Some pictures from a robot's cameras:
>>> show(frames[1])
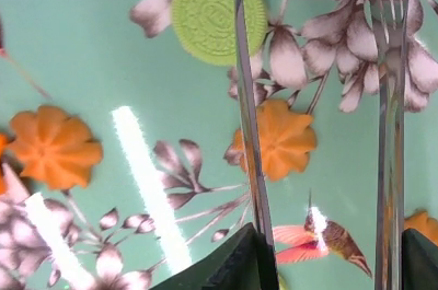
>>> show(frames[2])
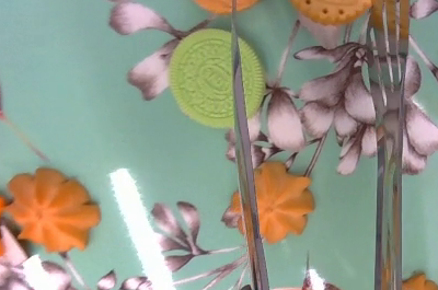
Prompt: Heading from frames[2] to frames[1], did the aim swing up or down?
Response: down

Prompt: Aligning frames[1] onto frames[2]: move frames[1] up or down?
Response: down

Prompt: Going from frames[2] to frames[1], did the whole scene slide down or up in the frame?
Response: up

